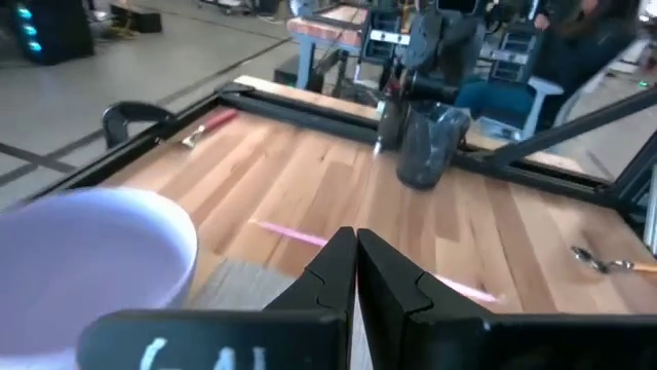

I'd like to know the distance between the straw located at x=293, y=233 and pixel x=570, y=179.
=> 59cm
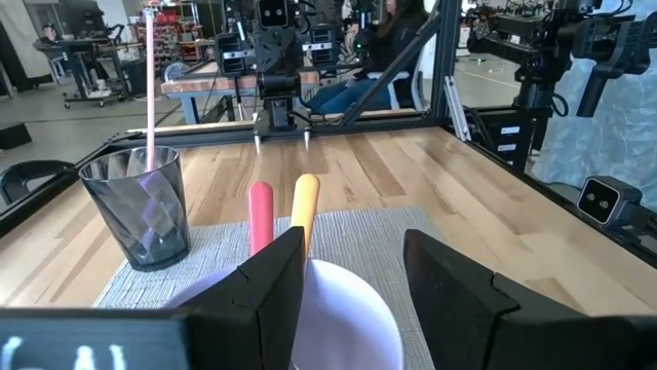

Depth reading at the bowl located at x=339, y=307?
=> 25cm
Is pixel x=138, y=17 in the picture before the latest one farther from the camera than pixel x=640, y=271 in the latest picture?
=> Yes
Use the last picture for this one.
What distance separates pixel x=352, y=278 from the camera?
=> 24cm
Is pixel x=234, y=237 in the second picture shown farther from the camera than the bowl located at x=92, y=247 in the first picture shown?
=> Yes
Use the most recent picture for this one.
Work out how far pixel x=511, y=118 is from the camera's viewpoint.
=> 87cm
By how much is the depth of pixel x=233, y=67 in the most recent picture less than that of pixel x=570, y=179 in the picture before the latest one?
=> 9cm
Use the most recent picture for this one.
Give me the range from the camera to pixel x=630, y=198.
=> 38cm
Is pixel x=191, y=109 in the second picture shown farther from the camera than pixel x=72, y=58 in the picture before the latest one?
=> No
